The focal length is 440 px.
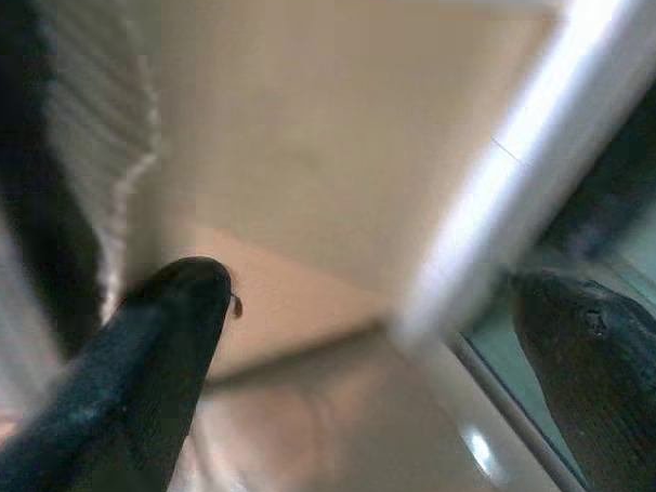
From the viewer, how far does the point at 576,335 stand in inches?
2.91

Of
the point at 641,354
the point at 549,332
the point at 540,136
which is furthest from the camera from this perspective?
the point at 540,136

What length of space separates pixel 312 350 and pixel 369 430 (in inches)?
7.64

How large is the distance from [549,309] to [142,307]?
2.85 inches

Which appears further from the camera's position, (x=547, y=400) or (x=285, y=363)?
(x=285, y=363)

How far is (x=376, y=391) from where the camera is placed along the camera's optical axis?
0.880m

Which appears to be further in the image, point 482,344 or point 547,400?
point 482,344

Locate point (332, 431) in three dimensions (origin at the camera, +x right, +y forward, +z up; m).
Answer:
(0.009, 0.827, -0.351)

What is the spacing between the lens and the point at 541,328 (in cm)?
8.6

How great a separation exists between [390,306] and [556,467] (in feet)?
1.423

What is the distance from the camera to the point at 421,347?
3.231 ft

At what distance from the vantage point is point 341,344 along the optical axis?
3.093ft

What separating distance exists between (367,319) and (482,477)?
14.53 inches

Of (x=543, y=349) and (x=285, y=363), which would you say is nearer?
(x=543, y=349)

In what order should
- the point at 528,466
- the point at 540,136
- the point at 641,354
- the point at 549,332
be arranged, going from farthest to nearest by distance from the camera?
the point at 528,466 → the point at 540,136 → the point at 549,332 → the point at 641,354

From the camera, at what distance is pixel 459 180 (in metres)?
0.764

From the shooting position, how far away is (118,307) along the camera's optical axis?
0.230ft

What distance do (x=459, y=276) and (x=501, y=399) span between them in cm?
27.9

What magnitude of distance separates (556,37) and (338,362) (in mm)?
684

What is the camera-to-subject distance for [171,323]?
70mm

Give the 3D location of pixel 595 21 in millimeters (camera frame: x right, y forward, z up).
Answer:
(348, 557, 292)

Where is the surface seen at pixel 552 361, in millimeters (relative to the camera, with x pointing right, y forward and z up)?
(42, 82, -22)

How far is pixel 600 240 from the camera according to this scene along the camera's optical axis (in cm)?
87.7
